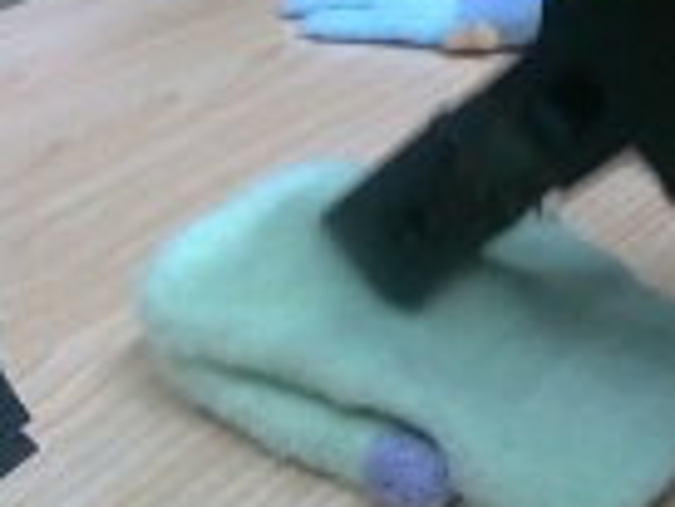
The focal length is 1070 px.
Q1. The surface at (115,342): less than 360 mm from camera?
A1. Yes.

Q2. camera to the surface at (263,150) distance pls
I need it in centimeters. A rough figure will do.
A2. 31

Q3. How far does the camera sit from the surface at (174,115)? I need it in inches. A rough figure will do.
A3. 14

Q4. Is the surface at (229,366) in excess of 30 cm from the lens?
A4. No.

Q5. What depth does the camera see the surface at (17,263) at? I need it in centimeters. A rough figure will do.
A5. 27

